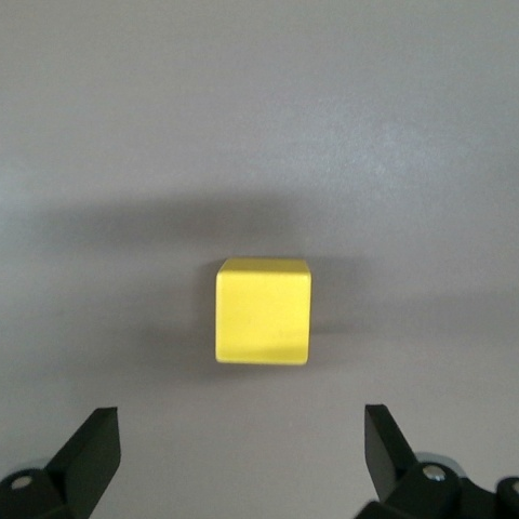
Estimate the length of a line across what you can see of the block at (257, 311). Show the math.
Real span ≈ 5.0 cm
Edges: (215, 311), (310, 311)
Span in the image = 310 - 215 = 95 px
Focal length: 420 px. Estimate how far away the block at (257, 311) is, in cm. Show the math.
Distance from the camera = focal length × real span / span in the image = 420 × 5.0 / 95 = 22.1 cm
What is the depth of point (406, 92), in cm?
24.7
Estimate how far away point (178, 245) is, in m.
0.264
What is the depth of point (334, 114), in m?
0.250
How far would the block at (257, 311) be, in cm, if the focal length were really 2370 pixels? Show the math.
Distance from the camera = focal length × real span / span in the image = 2370 × 5.0 / 95 = 124.7 cm
